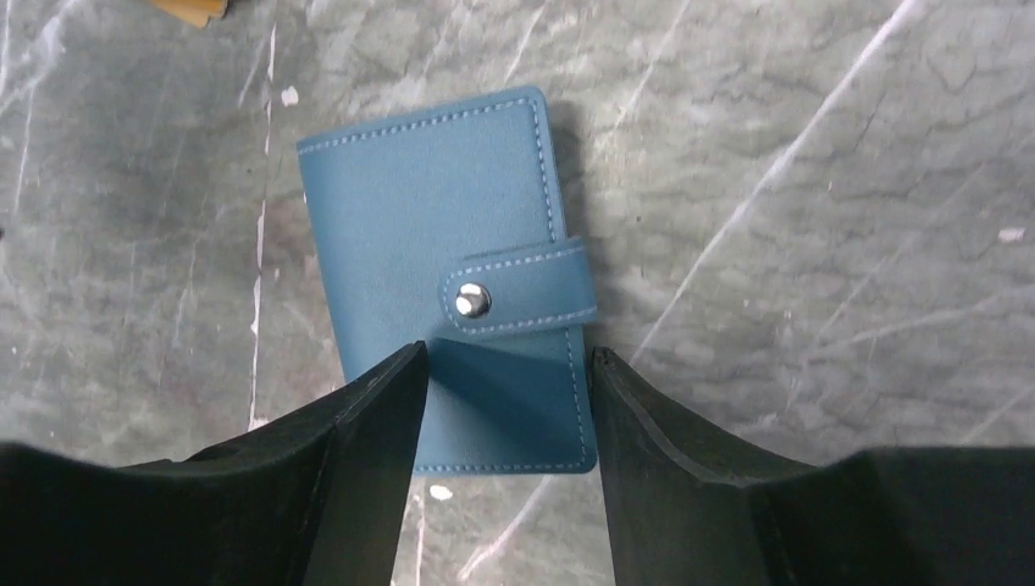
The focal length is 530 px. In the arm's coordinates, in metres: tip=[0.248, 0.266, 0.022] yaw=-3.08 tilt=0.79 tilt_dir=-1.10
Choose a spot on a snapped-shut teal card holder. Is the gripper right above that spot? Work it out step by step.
Snapped-shut teal card holder: pixel (454, 265)
Going straight down, the gripper lands at: (506, 356)
Offset right in the image ≈ -0.011 m
Offset up in the image ≈ 0.026 m
Image right, in the arm's axes = (cos(yaw), sin(yaw)) = (cos(-3.08), sin(-3.08)) = (-0.998, -0.062)
Image up, in the arm's axes = (-sin(yaw), cos(yaw)) = (0.062, -0.998)
Move = offset right · image right + offset up · image up = -0.011 · (-0.998, -0.062) + 0.026 · (0.062, -0.998) = (0.013, -0.025) m
Target = tip + move = (0.248, 0.266) + (0.013, -0.025) = (0.261, 0.241) m
Length of the move = √(0.013² + (-0.025)²) = 0.028 m
Lined up (within 0.02 m)? 0.028 ≥ 0.02, so no
